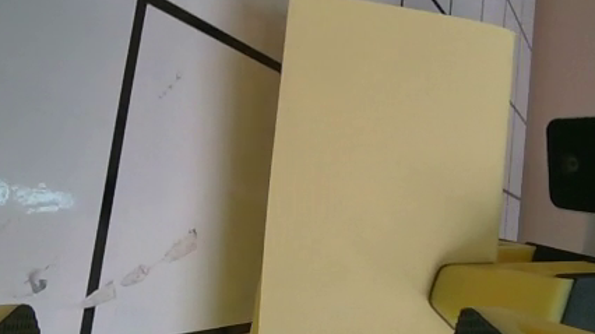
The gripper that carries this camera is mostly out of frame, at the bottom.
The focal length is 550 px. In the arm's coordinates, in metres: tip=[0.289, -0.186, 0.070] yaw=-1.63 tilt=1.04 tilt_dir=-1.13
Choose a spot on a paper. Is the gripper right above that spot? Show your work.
Paper: at (388, 151)
Spot straight below the gripper: (23, 270)
Gap right in the picture ≈ 0.102 m
Gap up in the picture ≈ 0.024 m
Picture right, in the arm's axes = (cos(yaw), sin(yaw)) = (cos(-1.63), sin(-1.63)) = (-0.059, -0.998)
Picture up, in the arm's axes = (-sin(yaw), cos(yaw)) = (0.998, -0.059)
Move = gap right × picture right + gap up × picture up = 0.102 × (-0.059, -0.998) + 0.024 × (0.998, -0.059) = (0.018, -0.103) m
Goal = tip + move = (0.289, -0.186) + (0.018, -0.103) = (0.307, -0.289) m
Length of the move = √(0.018² + (-0.103)²) = 0.105 m
Lined up (within 0.02 m)? 0.105 ≥ 0.02, so no
